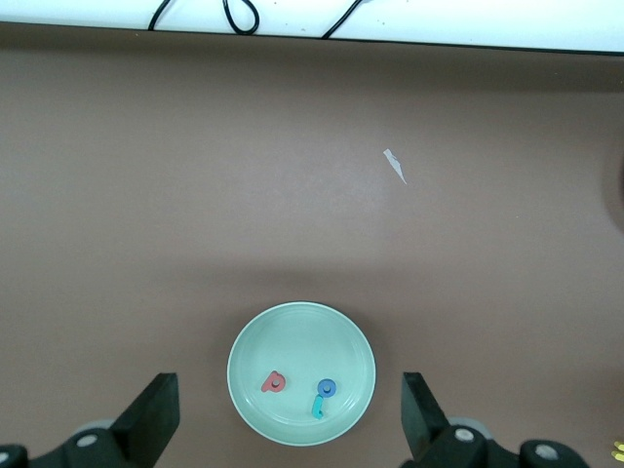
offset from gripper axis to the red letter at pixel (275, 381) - 5 centimeters left, then 17 centimeters down
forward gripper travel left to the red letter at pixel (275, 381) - 34 centimeters
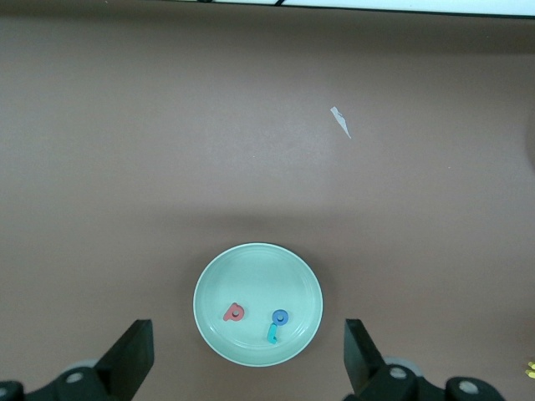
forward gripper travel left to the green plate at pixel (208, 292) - 33 centimeters
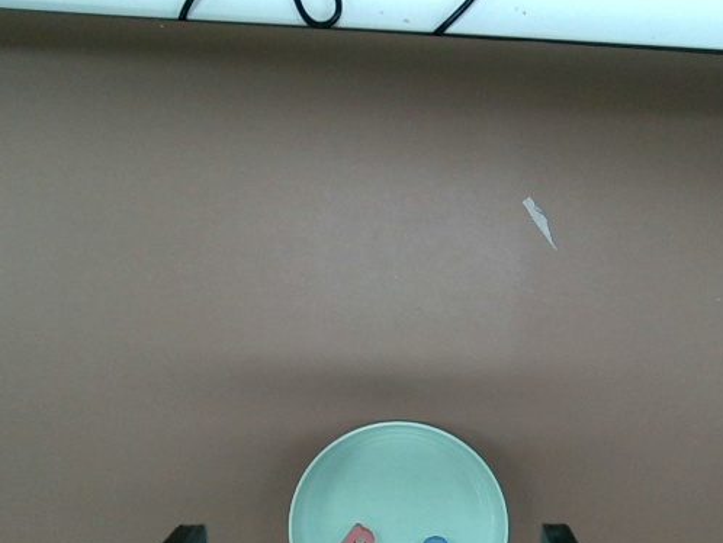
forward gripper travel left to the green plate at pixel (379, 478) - 35 centimeters
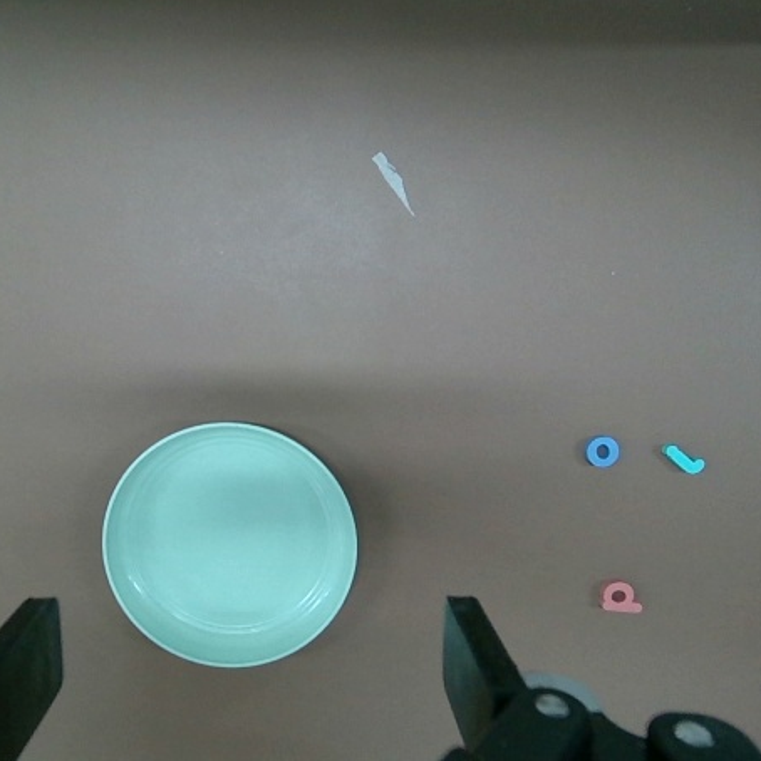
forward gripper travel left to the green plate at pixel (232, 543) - 35 centimeters
